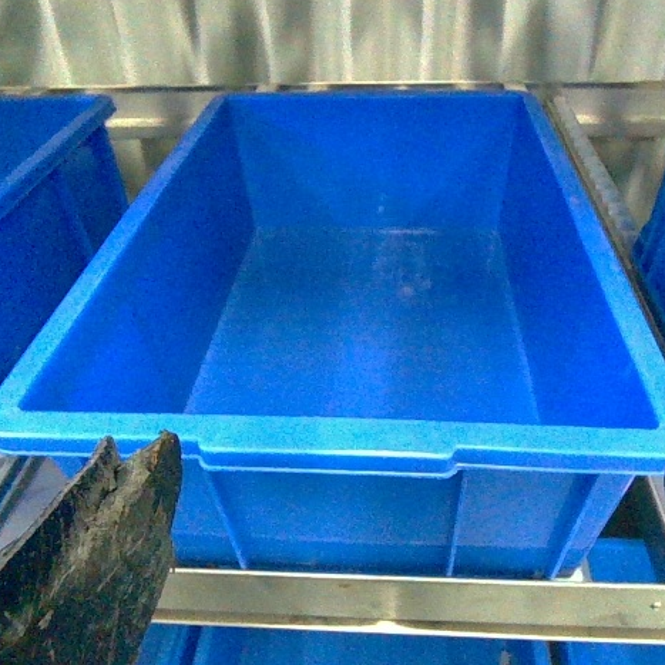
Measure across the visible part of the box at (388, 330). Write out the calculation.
True size ≈ 34.3 cm
Edges: (50, 321), (655, 338)
Size in the image = √((655 - 50)² + (338 - 321)²) = 605 px
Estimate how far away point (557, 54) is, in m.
1.30
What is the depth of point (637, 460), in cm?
25.2
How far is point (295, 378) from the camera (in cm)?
52.6
